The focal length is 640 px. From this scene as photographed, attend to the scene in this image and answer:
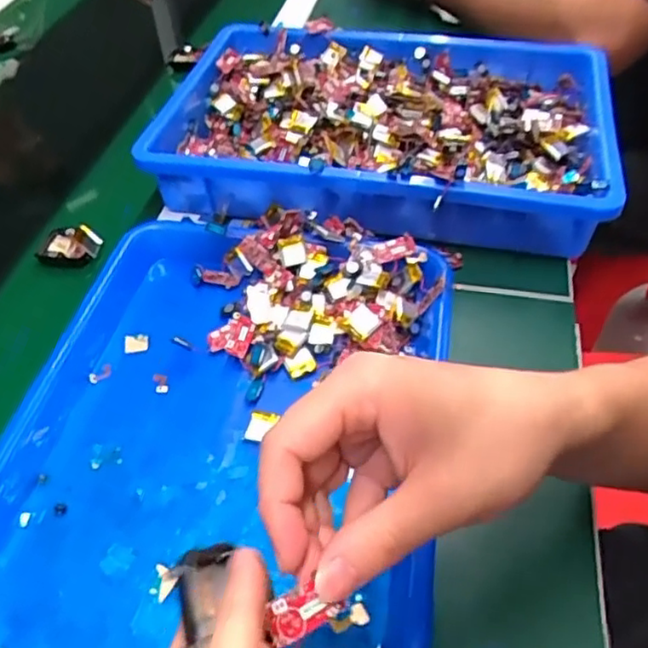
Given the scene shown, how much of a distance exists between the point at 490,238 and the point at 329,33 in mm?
286

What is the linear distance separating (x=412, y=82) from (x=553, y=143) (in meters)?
0.152

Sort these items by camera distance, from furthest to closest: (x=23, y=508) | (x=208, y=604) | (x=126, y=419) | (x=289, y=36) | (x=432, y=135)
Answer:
(x=289, y=36) > (x=432, y=135) > (x=126, y=419) > (x=23, y=508) > (x=208, y=604)

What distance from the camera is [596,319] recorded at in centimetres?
104.0

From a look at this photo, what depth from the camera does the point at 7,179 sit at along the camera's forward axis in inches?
50.65

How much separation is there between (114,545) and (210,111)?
40.4 centimetres

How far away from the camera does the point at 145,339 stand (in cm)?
44.7

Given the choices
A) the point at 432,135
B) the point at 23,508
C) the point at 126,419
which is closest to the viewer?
the point at 23,508

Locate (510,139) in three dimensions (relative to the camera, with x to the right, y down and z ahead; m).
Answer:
(0.156, -0.155, 0.537)

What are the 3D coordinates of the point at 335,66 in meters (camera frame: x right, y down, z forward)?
(0.012, -0.250, 0.618)

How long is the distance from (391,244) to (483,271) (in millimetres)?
78

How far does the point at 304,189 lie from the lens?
0.491m

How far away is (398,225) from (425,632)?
0.987 ft

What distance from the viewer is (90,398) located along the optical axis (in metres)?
0.419

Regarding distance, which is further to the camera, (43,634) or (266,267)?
(266,267)

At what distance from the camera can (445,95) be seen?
586mm

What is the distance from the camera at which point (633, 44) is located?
638mm

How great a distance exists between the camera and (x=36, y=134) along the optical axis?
1412 millimetres

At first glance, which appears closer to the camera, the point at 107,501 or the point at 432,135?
the point at 107,501

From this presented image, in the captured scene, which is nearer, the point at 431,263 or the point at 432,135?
the point at 431,263

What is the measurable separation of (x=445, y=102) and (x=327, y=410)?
43.0cm

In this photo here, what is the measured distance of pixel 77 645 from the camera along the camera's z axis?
0.311 meters

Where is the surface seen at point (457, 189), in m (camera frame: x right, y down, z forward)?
(0.095, -0.096, 0.455)
